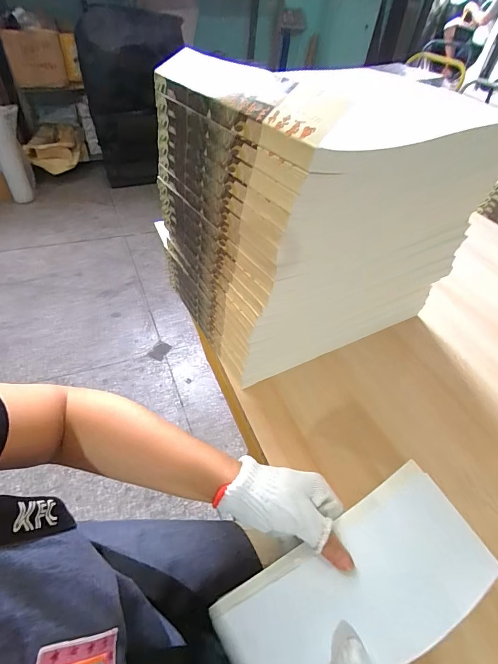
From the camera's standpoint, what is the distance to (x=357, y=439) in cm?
46.0

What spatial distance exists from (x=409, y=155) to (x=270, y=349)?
258 millimetres

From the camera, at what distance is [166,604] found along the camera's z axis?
0.42m

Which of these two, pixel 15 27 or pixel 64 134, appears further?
pixel 64 134

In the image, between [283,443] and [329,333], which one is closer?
[283,443]

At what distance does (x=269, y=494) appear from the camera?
0.31 meters

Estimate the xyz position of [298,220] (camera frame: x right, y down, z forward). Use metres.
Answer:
(0.042, -0.095, 0.308)

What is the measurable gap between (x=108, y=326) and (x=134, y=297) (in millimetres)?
215

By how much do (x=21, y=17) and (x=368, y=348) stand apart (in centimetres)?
245.4

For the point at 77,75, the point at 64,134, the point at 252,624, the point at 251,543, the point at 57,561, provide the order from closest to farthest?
the point at 57,561
the point at 252,624
the point at 251,543
the point at 77,75
the point at 64,134

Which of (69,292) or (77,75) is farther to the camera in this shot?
(77,75)

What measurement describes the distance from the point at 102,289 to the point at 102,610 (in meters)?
1.68

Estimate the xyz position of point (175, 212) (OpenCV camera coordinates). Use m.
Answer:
(-0.100, -0.162, 0.484)

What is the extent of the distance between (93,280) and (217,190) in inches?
62.95

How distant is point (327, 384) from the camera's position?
0.52 metres

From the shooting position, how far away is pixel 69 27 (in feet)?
6.32

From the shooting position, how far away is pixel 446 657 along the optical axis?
0.33m

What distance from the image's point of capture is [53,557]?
23.9 centimetres

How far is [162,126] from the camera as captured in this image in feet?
1.42

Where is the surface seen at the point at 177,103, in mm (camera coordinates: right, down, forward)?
(-78, -247, 389)

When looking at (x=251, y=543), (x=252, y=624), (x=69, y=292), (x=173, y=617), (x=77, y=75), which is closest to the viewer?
(x=252, y=624)

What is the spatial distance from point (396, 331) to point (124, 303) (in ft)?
4.61

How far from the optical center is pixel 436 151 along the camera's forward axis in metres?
0.37
